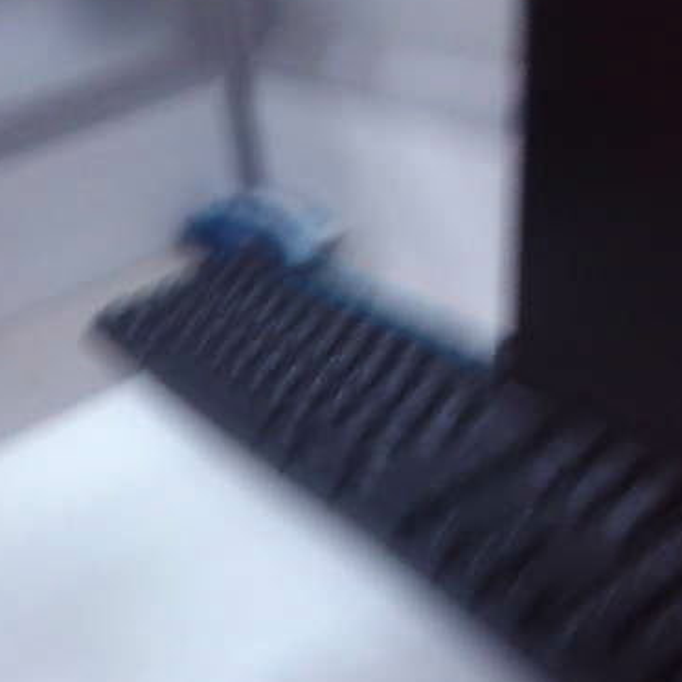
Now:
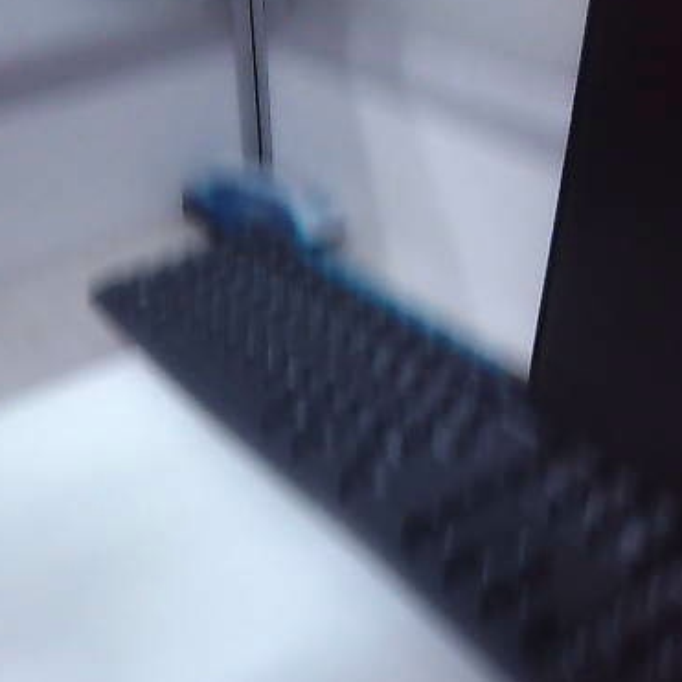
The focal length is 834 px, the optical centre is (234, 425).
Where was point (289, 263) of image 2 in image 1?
[286, 279]
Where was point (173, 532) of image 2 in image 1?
[176, 546]
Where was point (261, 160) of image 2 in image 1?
[257, 184]
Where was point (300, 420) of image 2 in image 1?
[293, 426]
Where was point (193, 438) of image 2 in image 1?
[194, 454]
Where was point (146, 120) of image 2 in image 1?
[137, 156]
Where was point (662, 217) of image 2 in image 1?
[596, 180]
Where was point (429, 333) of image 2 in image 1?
[419, 331]
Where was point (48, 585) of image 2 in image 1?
[56, 607]
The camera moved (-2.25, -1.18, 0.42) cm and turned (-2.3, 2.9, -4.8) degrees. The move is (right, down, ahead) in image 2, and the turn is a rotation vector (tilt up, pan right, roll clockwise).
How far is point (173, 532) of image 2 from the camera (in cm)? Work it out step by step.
Match in image 1: (176, 546)
Lens distortion: small
Without the rotation = (176, 546) rotated by (2.3, -2.9, 4.8) degrees = (125, 506)
Parallax in x = 125 − 173 = -48 px
Pixels from centre = 125 − 234 = -109 px
Depth = (focal length × move right − pixels from centre × move ahead) / parallax = (834 × (-2.25) − (-109) × 0.42) / (-48) = (-1876.5 − (-45.78)) / (-48) = -1830.72 / (-48) = 38.1 cm
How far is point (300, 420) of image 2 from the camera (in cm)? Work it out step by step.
Match in image 1: (293, 426)
Lens distortion: small
Without the rotation = (293, 426) rotated by (2.3, -2.9, 4.8) degrees = (252, 396)
Parallax in x = 252 − 300 = -48 px
Pixels from centre = 252 − 234 = 18 px
Depth = (focal length × move right − pixels from centre × move ahead) / parallax = (834 × (-2.25) − 18 × 0.42) / (-48) = (-1876.5 − 7.56) / (-48) = -1884.06 / (-48) = 39.3 cm
